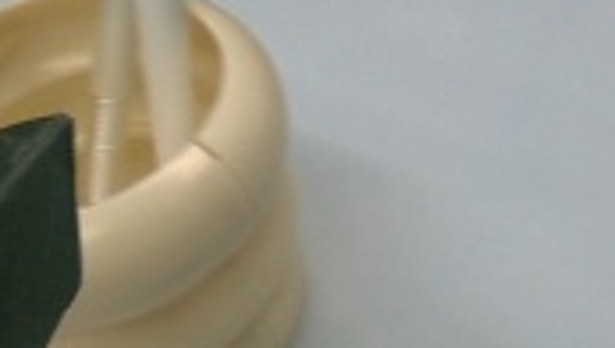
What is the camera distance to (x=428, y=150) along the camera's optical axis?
289mm

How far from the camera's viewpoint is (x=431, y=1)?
346 millimetres

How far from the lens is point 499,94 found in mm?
306

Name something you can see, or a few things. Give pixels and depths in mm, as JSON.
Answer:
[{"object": "holder", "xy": [122, 221], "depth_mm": 153}]

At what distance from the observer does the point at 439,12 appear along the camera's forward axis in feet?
1.117

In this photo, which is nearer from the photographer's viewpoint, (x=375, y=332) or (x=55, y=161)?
(x=55, y=161)

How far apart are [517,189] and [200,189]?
149mm

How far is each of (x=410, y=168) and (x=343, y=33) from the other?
0.266ft

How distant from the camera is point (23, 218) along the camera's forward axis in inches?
3.17

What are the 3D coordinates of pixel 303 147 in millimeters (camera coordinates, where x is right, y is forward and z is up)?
(-2, 294, 11)

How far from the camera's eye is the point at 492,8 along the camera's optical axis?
341mm

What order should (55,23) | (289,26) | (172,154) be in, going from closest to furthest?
1. (172,154)
2. (55,23)
3. (289,26)

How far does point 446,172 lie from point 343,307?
66 millimetres

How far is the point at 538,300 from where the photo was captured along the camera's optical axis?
0.809ft

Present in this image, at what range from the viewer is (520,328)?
9.46 inches

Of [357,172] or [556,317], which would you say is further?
[357,172]

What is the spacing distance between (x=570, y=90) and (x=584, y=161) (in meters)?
0.037

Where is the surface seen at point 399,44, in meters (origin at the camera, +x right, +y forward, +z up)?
(0.039, 0.328, 0.056)
